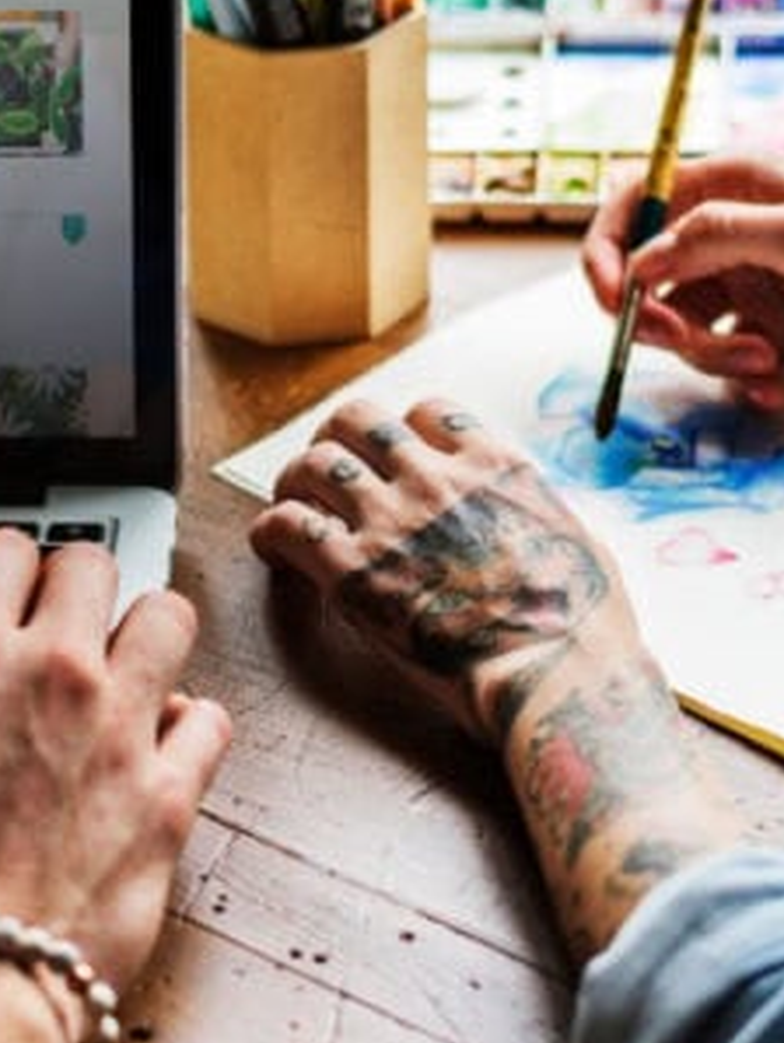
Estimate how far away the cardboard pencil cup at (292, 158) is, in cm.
115.5
